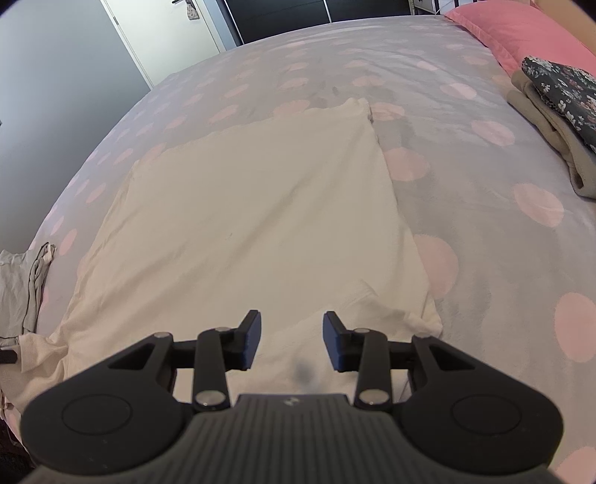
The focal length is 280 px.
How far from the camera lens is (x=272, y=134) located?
1.436 ft

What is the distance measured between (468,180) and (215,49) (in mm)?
2498

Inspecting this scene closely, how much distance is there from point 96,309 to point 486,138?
61.0 centimetres

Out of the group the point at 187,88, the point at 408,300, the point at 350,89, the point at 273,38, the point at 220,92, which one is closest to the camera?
the point at 408,300

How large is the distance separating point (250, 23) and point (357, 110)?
2.150 m

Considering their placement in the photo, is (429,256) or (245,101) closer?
(429,256)

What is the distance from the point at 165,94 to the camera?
94.0 centimetres

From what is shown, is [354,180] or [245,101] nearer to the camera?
[354,180]

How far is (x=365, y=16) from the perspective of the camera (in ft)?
5.123

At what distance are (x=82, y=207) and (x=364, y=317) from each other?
2.309 ft

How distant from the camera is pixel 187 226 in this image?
1.177 ft

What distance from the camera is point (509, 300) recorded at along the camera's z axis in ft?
0.625

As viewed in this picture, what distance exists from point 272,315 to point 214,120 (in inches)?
19.42

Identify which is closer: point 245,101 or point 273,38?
point 245,101

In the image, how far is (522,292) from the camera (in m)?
0.189

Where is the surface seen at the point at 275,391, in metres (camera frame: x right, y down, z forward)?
(-0.018, 0.115, 0.207)

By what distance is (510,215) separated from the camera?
0.771ft

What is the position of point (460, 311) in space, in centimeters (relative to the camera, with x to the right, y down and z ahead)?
(13.7, 5.1, 20.2)

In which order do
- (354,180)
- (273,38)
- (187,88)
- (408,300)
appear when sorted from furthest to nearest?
(273,38)
(187,88)
(354,180)
(408,300)

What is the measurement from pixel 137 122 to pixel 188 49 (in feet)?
5.711

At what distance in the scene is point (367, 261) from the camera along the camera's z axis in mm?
255

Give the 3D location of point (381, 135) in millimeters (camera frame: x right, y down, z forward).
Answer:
(119, -164, 363)

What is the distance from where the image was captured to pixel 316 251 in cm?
27.8
